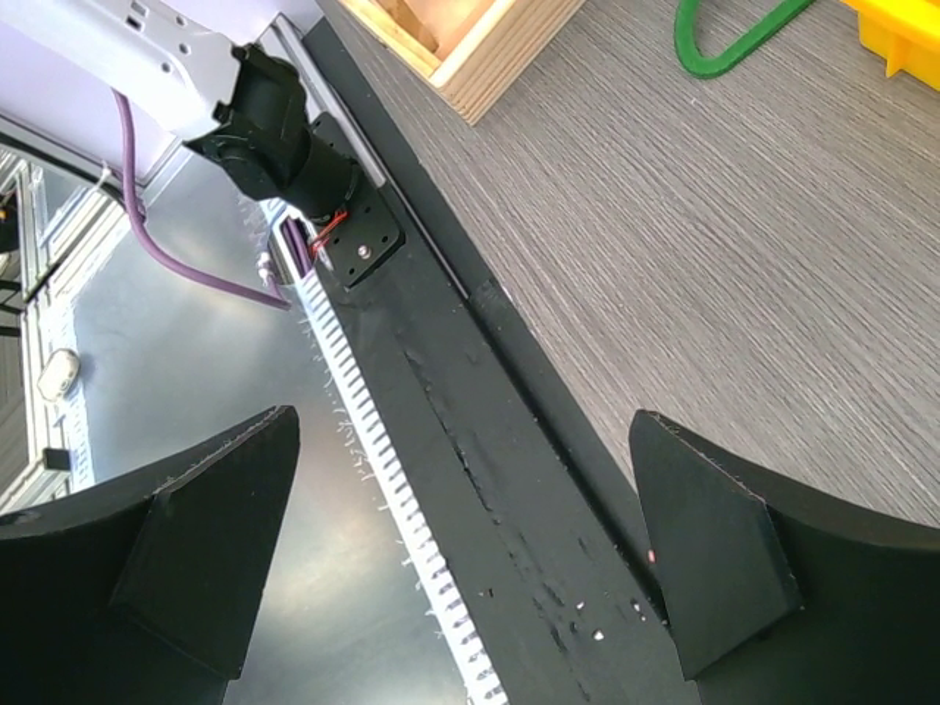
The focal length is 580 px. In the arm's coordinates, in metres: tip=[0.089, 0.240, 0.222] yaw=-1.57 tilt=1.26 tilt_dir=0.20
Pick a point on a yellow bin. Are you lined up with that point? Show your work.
Yellow bin: pixel (899, 30)
Where the gripper would land if it went straight down: (665, 488)
Offset right in the picture ≈ 0.141 m
Offset up in the picture ≈ 0.200 m
Picture right, in the arm's axes = (cos(yaw), sin(yaw)) = (cos(-1.57), sin(-1.57)) = (0.001, -1.000)
Picture up, in the arm's axes = (-sin(yaw), cos(yaw)) = (1.000, 0.001)
Move = offset right × picture right + offset up × picture up = 0.141 × (0.001, -1.000) + 0.200 × (1.000, 0.001) = (0.200, -0.141) m
Goal = tip + move = (0.089, 0.240) + (0.200, -0.141) = (0.289, 0.099) m
Length of the move = √(0.200² + (-0.141)²) = 0.245 m
Lined up (within 0.02 m)? 0.245 ≥ 0.02, so no
